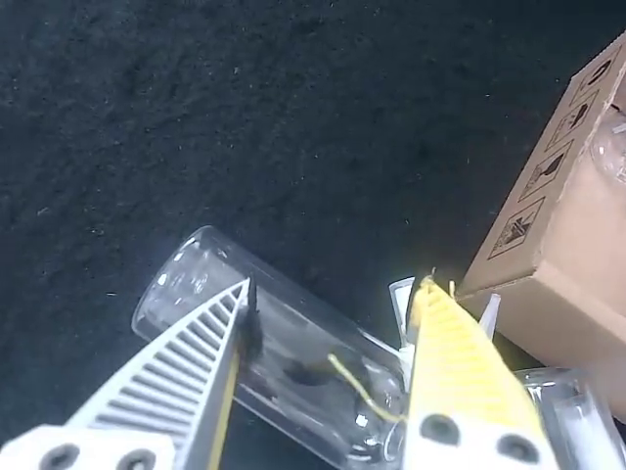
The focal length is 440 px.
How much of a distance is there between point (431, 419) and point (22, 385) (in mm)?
138

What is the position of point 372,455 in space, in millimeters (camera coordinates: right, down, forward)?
(22, 71, 139)

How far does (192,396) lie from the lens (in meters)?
0.08

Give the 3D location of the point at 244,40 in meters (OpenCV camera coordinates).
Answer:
(-0.027, -0.088, 0.211)

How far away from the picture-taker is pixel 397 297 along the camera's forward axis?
17.5 centimetres

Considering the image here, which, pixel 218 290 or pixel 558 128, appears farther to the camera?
pixel 558 128

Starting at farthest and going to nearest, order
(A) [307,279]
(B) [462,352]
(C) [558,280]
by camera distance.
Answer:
(A) [307,279] > (C) [558,280] > (B) [462,352]

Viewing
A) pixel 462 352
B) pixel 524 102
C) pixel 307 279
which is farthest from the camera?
pixel 524 102

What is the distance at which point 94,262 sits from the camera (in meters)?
0.17

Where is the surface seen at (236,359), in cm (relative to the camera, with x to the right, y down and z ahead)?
(-1.5, 2.9, 9.9)

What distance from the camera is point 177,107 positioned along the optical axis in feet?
0.64

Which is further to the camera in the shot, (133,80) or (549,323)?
(133,80)

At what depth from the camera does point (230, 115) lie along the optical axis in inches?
7.73

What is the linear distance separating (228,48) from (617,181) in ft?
0.65

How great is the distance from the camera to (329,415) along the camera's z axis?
0.14 meters

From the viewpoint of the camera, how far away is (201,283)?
0.14 meters

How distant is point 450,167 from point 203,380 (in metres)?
0.16

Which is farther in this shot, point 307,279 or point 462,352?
point 307,279

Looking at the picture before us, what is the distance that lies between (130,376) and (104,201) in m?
0.11

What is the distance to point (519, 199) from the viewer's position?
0.18 meters

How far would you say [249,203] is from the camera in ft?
0.60

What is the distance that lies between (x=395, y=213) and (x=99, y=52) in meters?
0.15

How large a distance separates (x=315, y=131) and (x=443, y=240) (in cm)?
7.4
